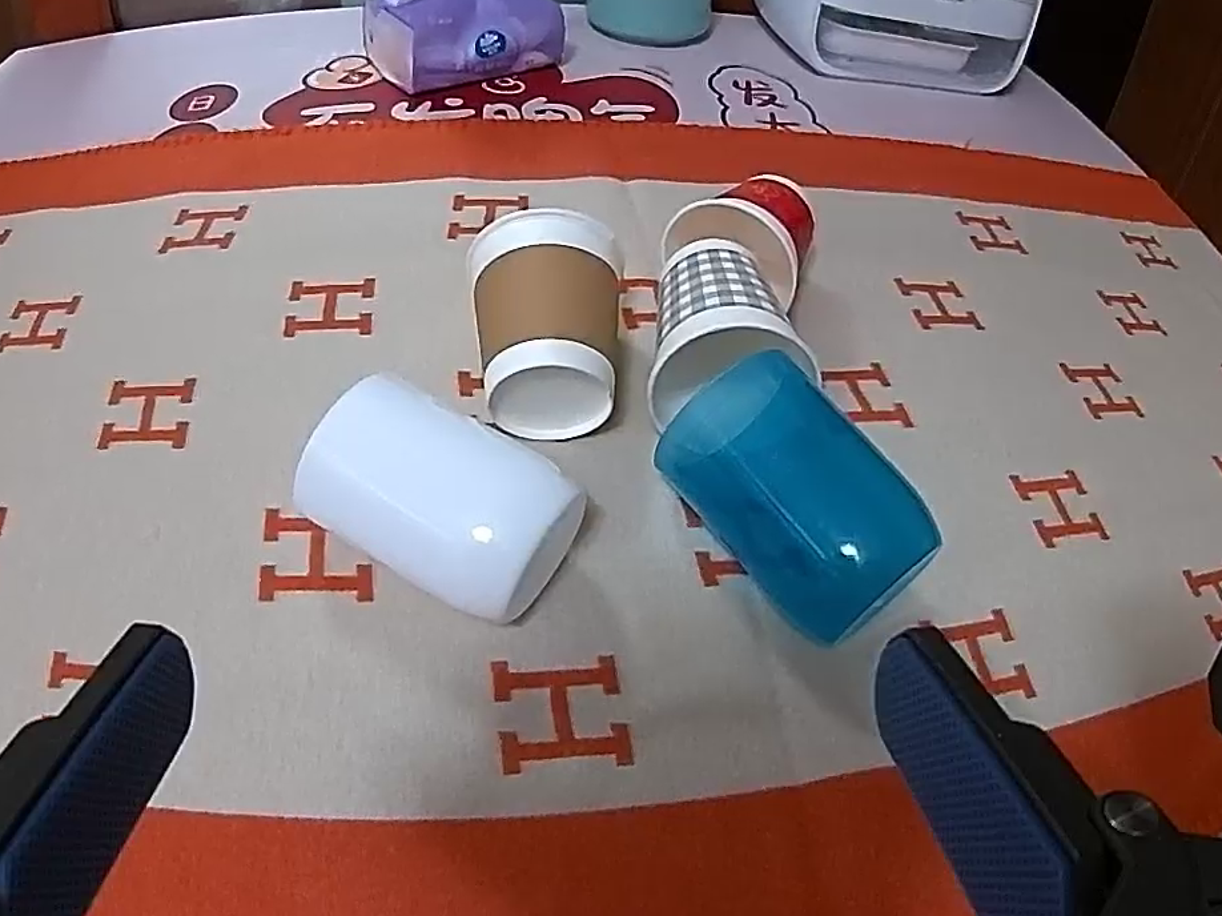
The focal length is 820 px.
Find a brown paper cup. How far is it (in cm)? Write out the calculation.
Position in the image: (539, 266)
Opposite edges: (545, 209), (545, 438)
Span in pixels = 438 - 209 = 229 px
True span ≈ 10.2 cm
Distance = focal length · true span / span in pixels = 820 · 10.2 / 229 = 36.5 cm
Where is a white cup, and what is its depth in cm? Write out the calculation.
Position in the image: (458, 507)
Opposite edges: (396, 573), (476, 423)
Span in pixels = √((476 - 396)² + (573 - 423)²) = 170 px
True span ≈ 6.1 cm
Distance = focal length · true span / span in pixels = 820 · 6.1 / 170 = 29.4 cm
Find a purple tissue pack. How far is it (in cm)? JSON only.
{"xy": [479, 25], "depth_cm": 57.6}
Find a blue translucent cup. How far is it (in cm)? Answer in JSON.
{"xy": [776, 470], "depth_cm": 28.8}
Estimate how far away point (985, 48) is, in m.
0.630
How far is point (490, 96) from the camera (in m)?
0.589
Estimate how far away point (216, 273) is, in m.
0.435
